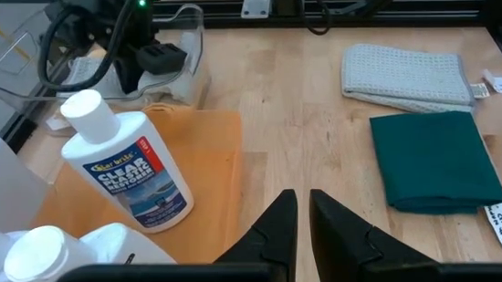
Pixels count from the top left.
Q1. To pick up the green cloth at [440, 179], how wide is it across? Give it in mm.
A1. 116 mm.

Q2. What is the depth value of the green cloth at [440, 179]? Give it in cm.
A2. 31.5 cm.

